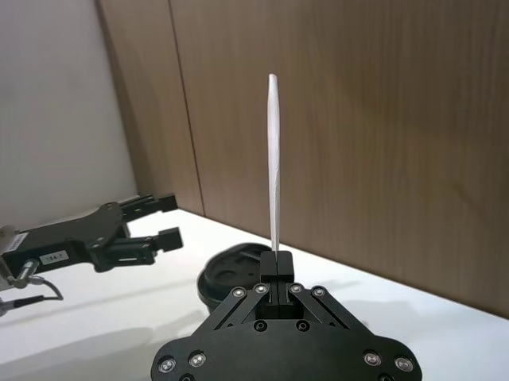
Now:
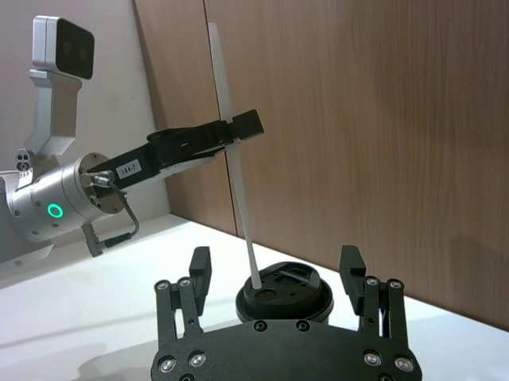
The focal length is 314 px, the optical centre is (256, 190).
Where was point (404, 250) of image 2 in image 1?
[361, 227]
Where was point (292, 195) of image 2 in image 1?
[256, 176]
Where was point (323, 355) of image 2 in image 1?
on the gripper
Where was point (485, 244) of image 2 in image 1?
[431, 220]
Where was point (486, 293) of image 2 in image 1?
[431, 264]
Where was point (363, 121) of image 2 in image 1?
[323, 103]
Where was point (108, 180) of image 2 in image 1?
moved
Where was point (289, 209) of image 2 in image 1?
[254, 190]
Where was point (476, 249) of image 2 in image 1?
[424, 225]
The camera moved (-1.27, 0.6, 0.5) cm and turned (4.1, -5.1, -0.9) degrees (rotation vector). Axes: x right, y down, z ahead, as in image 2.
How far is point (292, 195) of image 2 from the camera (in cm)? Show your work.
Match in image 1: (256, 176)
Lens distortion: small
Without the rotation = (256, 176) rotated by (-4.1, 5.1, 0.9) degrees = (284, 199)
Disparity in x = 284 - 292 = -8 px, too small to triangulate
Depth ≈ 54.8 cm
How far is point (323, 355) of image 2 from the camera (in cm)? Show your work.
Match in image 1: it moves with the camera, so can't triangulate
Depth ≈ 10.8 cm
